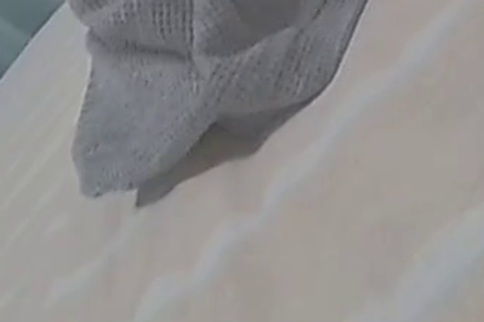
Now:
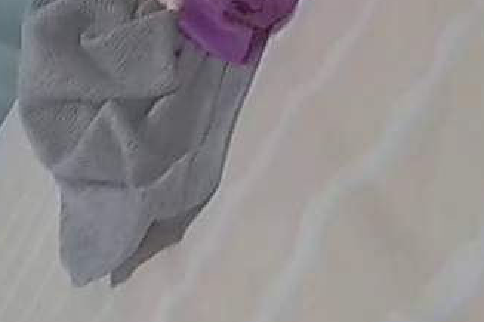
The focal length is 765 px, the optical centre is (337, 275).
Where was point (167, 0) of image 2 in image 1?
out of view
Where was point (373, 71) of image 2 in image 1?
out of view
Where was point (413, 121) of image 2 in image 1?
out of view
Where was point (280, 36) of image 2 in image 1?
out of view
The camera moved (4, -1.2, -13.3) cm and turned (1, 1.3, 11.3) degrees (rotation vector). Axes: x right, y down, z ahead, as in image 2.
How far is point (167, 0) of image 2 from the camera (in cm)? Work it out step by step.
Same point in image 1: out of view, so can't triangulate
Estimated depth ≈ 39.1 cm
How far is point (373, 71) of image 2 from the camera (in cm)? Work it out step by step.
Same point in image 1: out of view, so can't triangulate
Estimated depth ≈ 29.5 cm
